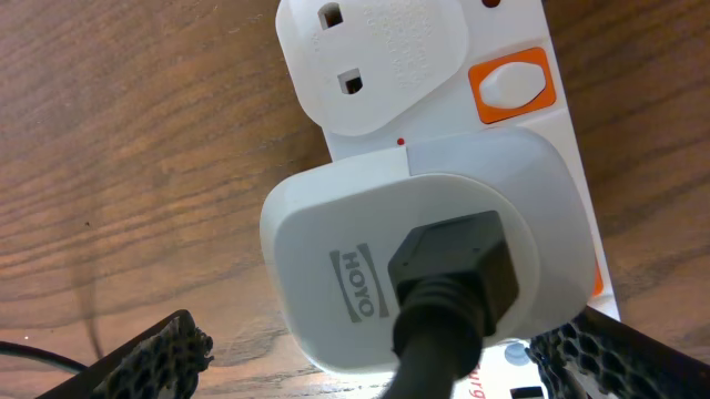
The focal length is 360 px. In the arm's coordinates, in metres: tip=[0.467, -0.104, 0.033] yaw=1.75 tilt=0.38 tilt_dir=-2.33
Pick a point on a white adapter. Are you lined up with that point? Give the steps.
White adapter: at (427, 82)
Where the gripper would land: (350, 329)
Error right in the image ≈ 0.018 m
Error up in the image ≈ 0.065 m
Image right, in the arm's axes = (cos(yaw), sin(yaw)) = (cos(1.75), sin(1.75)) = (-0.178, 0.984)
Image up, in the arm's axes = (-sin(yaw), cos(yaw)) = (-0.984, -0.178)
Move = error right × image right + error up × image up = 0.018 × (-0.178, 0.984) + 0.065 × (-0.984, -0.178) = (-0.067, 0.006) m
Goal = tip + move = (0.467, -0.104) + (-0.067, 0.006) = (0.400, -0.098) m
Distance to move = √((-0.067)² + 0.006²) = 0.067 m
Lined up (within 0.02 m)? 0.067 ≥ 0.02, so no
